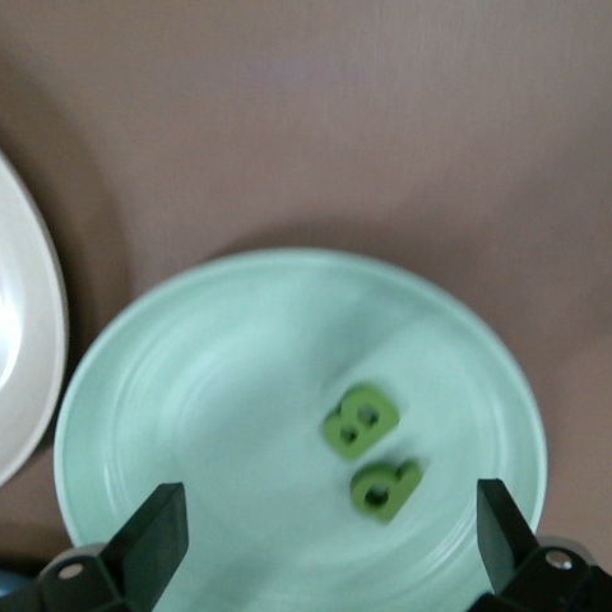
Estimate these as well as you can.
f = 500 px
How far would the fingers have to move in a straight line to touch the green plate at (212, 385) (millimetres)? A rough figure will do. 78 mm
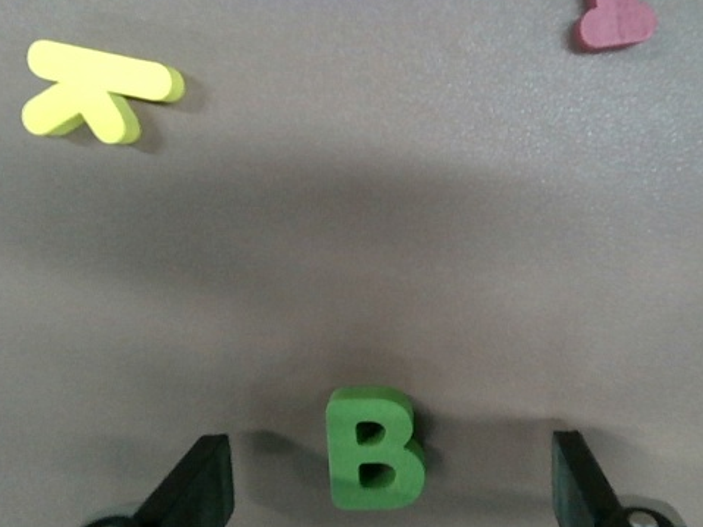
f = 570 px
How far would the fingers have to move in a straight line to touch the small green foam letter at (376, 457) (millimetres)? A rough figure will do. 20 mm
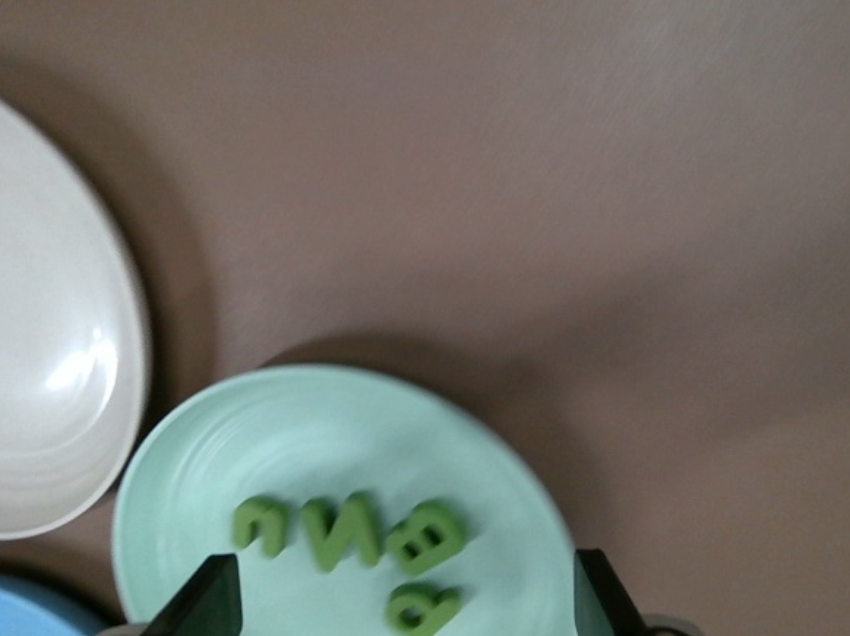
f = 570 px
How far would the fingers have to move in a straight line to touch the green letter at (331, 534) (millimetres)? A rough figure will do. 91 mm
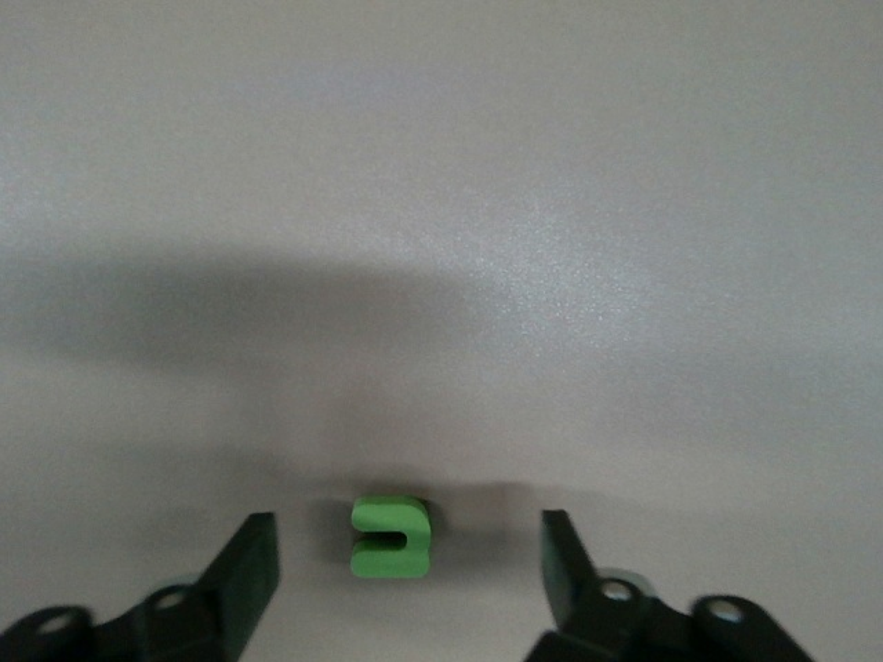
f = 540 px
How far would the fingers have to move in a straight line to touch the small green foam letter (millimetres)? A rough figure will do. 8 mm
